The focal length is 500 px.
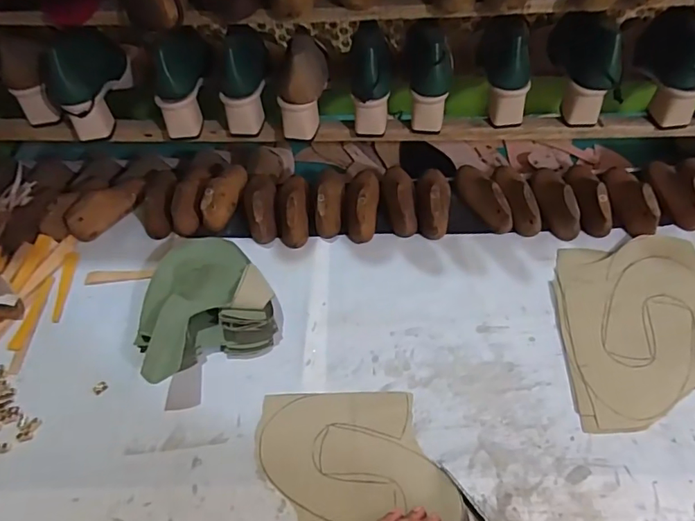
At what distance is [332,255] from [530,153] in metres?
0.52

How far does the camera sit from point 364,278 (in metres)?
0.72

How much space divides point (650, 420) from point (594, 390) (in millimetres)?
68

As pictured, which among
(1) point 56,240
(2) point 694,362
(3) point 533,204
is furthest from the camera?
(1) point 56,240

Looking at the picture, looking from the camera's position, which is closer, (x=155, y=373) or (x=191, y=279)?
(x=155, y=373)

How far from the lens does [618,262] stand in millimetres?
694

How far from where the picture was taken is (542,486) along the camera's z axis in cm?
54.3

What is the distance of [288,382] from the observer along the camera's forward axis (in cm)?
64.3

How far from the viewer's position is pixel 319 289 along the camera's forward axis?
718 mm

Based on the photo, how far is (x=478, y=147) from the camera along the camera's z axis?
1.06 metres

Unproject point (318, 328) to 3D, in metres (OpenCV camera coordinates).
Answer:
(-0.039, 0.093, 0.682)

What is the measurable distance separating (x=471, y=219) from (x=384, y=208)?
0.450 feet

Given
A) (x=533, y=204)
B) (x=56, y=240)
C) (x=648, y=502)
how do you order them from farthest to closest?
(x=56, y=240) → (x=533, y=204) → (x=648, y=502)

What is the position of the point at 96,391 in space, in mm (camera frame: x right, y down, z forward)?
(-320, 167, 655)

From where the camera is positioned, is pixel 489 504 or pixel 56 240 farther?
pixel 56 240

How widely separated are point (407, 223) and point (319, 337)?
21.4 centimetres

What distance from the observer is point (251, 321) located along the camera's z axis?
639mm

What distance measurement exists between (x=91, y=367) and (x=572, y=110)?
756 mm

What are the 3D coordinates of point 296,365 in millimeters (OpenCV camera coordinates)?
(-65, 137, 654)

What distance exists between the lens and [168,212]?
2.557 ft

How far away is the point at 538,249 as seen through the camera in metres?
0.72

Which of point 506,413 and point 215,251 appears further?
point 215,251

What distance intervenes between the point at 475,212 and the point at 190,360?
1.508 ft
